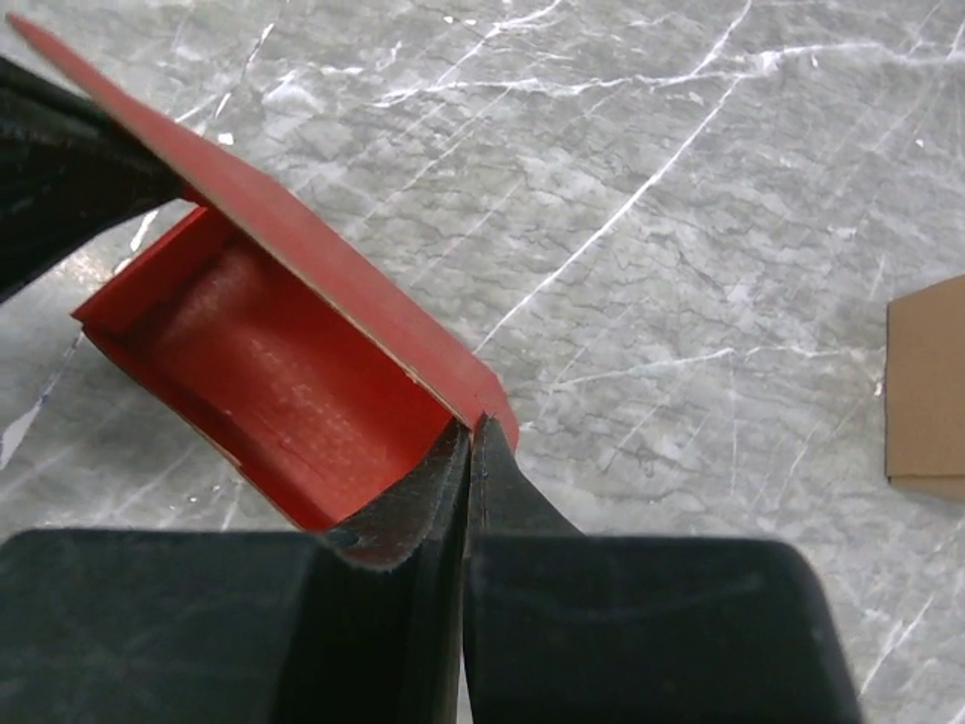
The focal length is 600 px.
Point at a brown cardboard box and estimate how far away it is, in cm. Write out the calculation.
Pixel: (926, 320)
Edge pixels: (925, 290), (925, 492)
Span in the image = 492 − 290 = 202 px
Real span ≈ 9.6 cm
Distance from the camera = focal length × real span ÷ span in the image = 600 × 9.6 ÷ 202 = 28.5 cm
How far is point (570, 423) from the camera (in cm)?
25.8
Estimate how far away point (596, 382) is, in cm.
26.4
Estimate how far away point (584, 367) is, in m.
0.264
